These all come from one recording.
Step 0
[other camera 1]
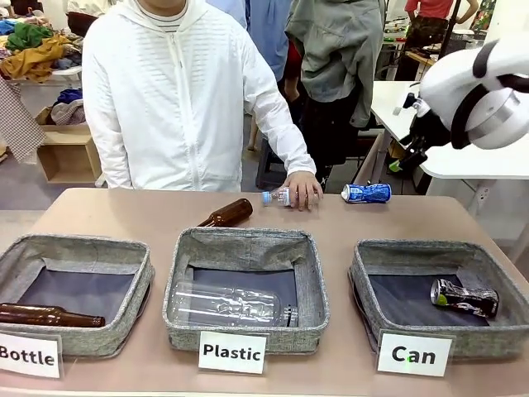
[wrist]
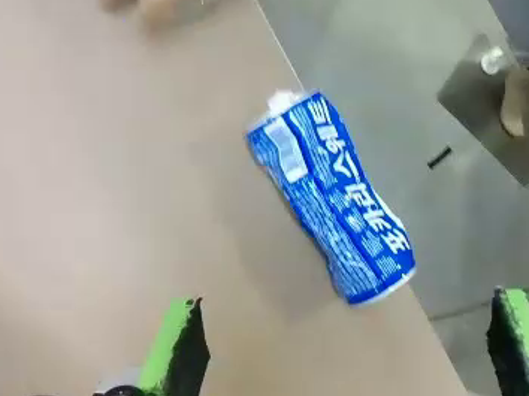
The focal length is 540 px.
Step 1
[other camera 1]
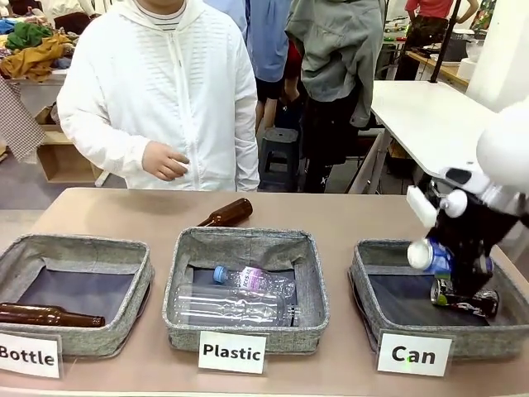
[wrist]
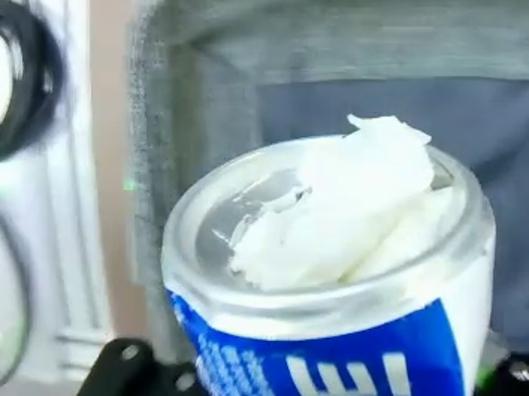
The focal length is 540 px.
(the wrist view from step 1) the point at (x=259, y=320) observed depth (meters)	0.085
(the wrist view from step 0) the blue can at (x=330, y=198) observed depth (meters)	0.306
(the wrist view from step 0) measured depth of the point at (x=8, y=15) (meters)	0.311
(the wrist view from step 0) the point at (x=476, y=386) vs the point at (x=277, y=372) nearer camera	point at (x=277, y=372)
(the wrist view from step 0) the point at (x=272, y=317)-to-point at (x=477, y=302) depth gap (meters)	0.995
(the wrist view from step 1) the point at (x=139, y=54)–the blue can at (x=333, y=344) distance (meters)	0.142
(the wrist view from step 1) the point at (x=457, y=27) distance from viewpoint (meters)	0.226
